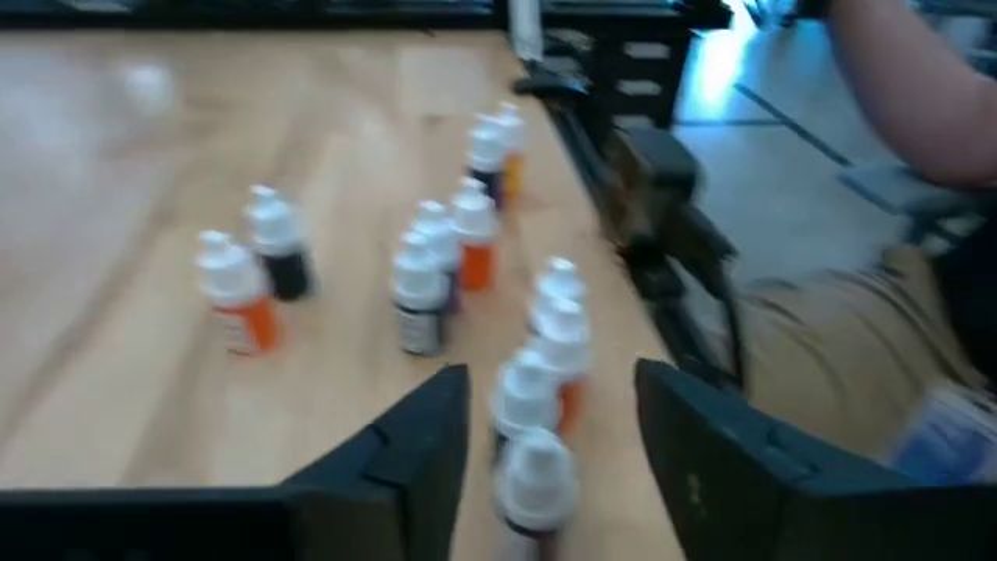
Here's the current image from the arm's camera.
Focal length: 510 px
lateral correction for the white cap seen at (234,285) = Left
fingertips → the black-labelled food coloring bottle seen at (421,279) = 9.2 centimeters
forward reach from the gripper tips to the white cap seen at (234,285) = 7.9 centimeters
